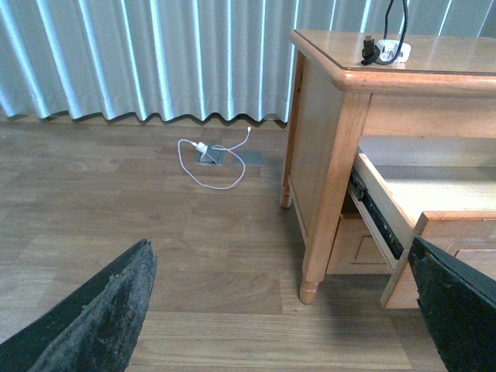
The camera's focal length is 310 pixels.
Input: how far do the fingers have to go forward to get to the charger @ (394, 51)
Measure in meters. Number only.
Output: 0.380
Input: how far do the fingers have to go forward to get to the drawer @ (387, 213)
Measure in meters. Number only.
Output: 0.243
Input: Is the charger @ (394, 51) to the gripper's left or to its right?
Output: right
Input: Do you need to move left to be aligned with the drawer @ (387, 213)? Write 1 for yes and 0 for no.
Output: 0
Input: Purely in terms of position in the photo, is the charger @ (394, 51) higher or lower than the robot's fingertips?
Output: higher
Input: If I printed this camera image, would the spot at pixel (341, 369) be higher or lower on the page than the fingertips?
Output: lower
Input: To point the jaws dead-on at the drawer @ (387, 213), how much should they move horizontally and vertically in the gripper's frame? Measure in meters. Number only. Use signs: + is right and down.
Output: [0.168, 0.149]
